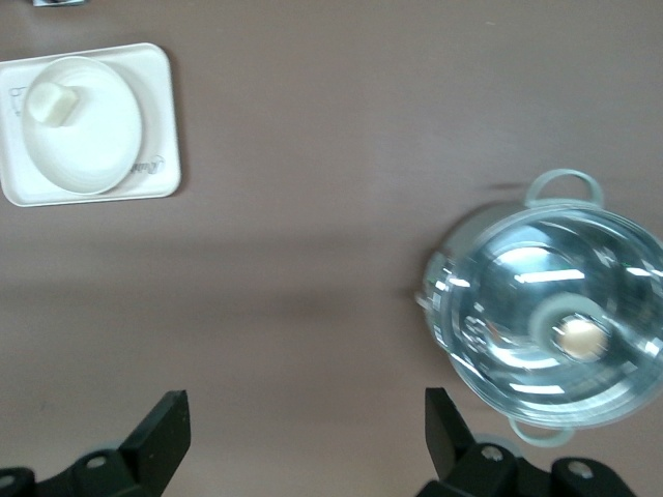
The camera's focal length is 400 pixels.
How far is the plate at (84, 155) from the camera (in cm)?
58.7
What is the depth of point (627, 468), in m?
0.556
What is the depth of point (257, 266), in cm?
59.9
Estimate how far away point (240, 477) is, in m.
0.652
